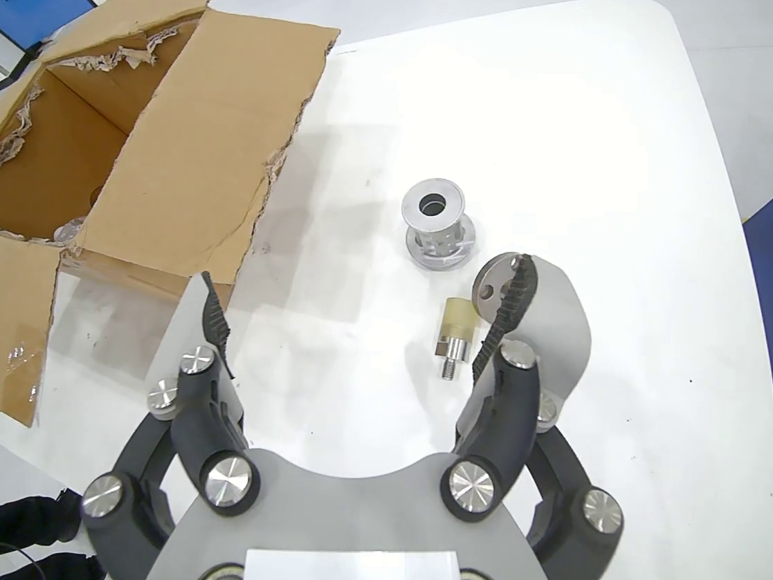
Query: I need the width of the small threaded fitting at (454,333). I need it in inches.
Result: 1.0
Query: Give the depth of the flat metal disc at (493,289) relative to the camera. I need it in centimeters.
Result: 24.1
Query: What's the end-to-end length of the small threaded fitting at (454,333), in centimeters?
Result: 6.4
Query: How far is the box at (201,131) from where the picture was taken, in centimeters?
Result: 24.4
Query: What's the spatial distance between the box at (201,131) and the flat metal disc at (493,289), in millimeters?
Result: 244
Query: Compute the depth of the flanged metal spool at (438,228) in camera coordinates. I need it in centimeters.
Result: 23.6
